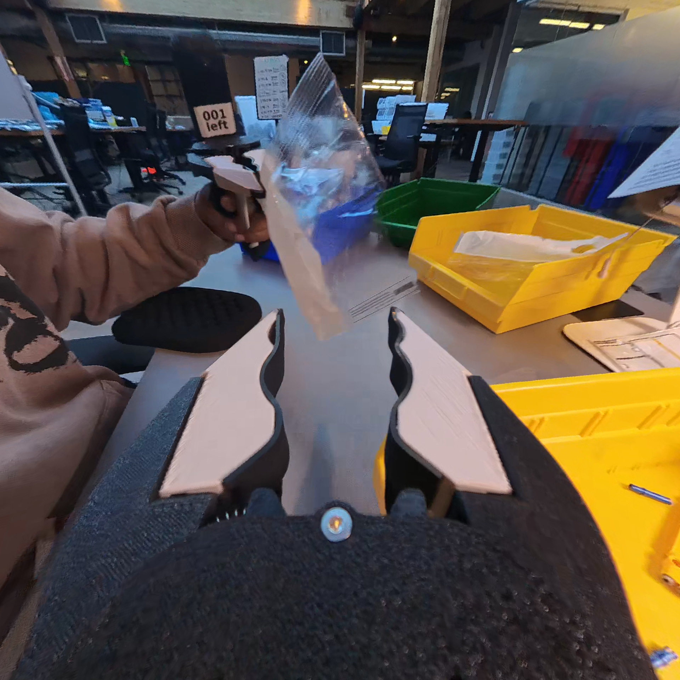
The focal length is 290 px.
For my depth test, please say which of point (15, 499) and point (652, 32) is the farther object. Reply in plain English.

Point (652, 32) is the farther one.

For my depth test, please say which of point (581, 278) and point (557, 24) is the farther object. Reply in plain English.

Point (557, 24) is the farther one.

For my depth test, please say which of point (276, 429) and point (508, 222) is the farther object. Reply in plain English.

Point (508, 222) is the farther one.

How far is point (652, 32) to point (581, 278) in millimetres? Reply in plain English.

About 4966 millimetres, straight-line.

